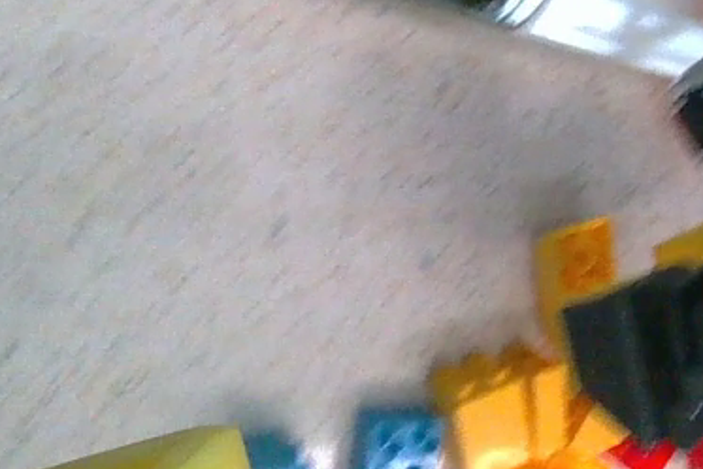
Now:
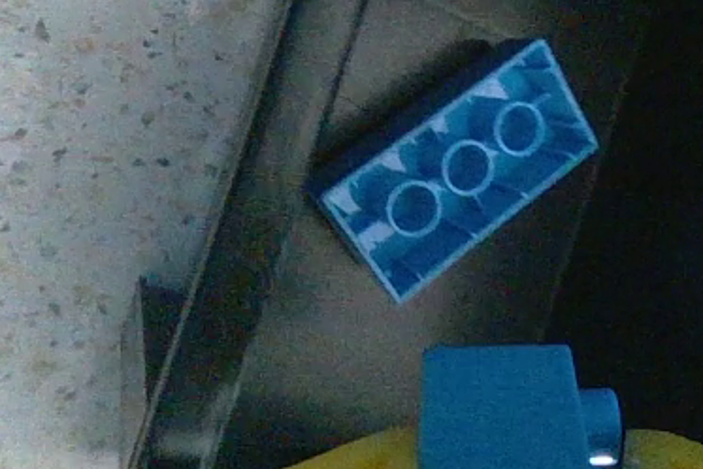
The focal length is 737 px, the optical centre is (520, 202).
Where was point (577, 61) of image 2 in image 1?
out of view
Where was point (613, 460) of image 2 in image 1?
on the gripper
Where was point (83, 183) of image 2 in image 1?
out of view
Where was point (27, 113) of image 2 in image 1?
out of view
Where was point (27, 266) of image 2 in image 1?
out of view
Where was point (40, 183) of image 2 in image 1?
out of view
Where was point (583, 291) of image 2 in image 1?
out of view
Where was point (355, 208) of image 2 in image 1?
out of view
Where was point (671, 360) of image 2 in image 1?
out of view
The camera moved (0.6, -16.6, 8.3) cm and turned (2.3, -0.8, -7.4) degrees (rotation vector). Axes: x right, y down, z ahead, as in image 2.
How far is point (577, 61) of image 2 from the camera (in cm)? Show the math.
Same point in image 1: out of view, so can't triangulate
Estimated depth ≈ 20.7 cm
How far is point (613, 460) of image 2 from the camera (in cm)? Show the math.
Same point in image 1: it moves with the camera, so can't triangulate
Estimated depth ≈ 8.9 cm
